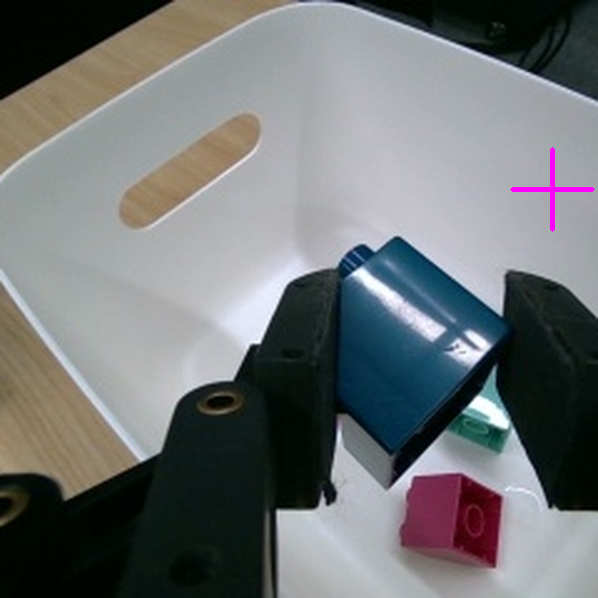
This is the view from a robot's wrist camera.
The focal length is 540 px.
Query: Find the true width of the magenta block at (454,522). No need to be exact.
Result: 4 cm
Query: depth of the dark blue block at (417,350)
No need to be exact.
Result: 9 cm
